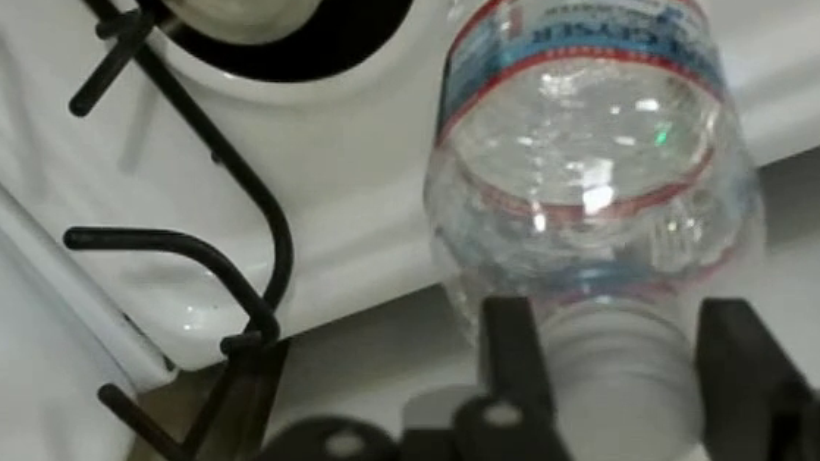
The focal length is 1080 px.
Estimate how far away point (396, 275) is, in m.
0.408
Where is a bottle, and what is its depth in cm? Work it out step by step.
Position in the image: (593, 182)
Opposite edges: (424, 202), (732, 111)
Span in the image = sqrt((732 - 424)^2 + (202 - 111)^2) = 321 px
Physical span: about 6.0 cm
Depth = focal length * physical span / span in the image = 1080 * 6.0 / 321 = 20.2 cm
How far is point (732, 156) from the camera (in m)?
0.197
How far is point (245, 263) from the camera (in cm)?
42.3
